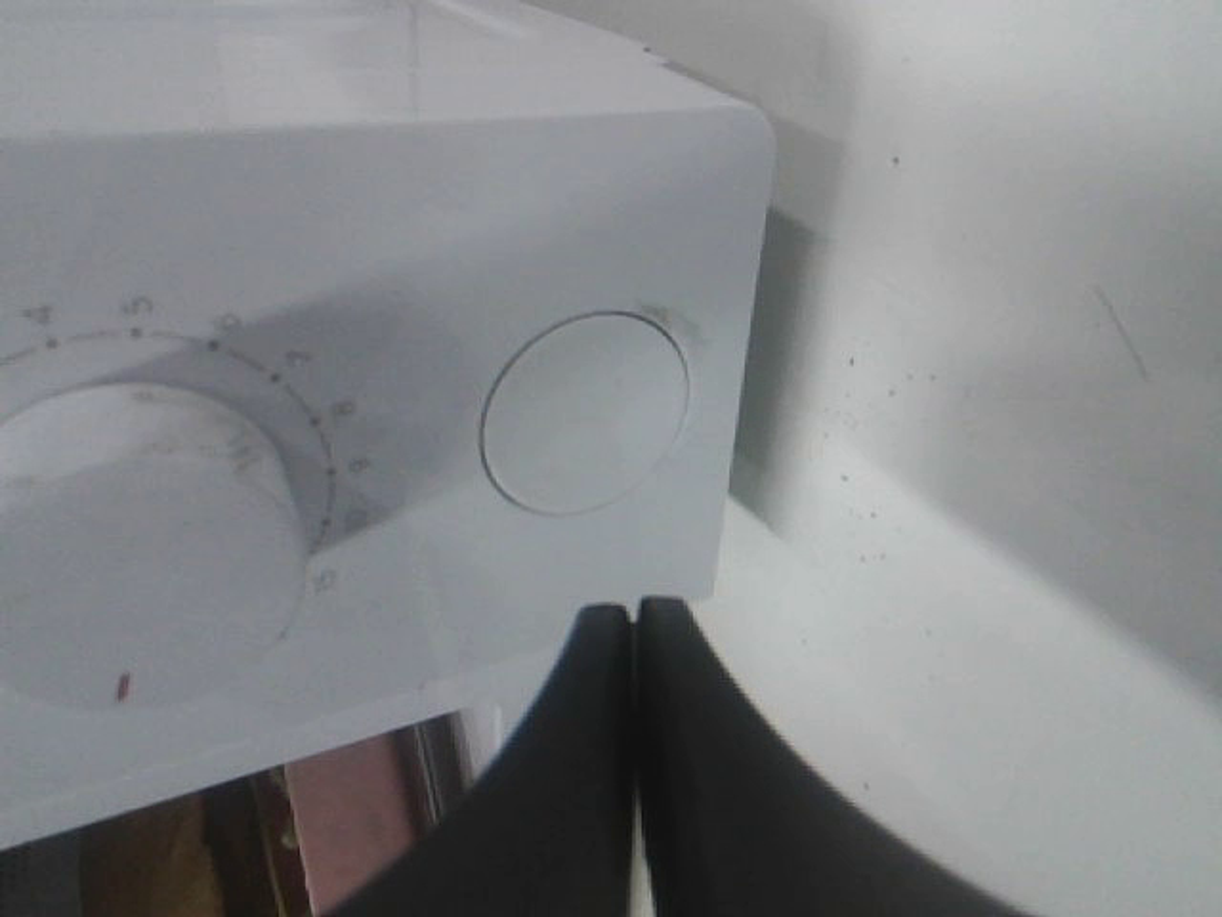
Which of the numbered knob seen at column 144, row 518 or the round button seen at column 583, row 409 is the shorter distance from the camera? Going with the numbered knob.
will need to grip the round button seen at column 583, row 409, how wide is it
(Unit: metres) Something like 0.036 metres.
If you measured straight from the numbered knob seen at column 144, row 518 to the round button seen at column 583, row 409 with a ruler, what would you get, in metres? It comes to 0.063 metres.
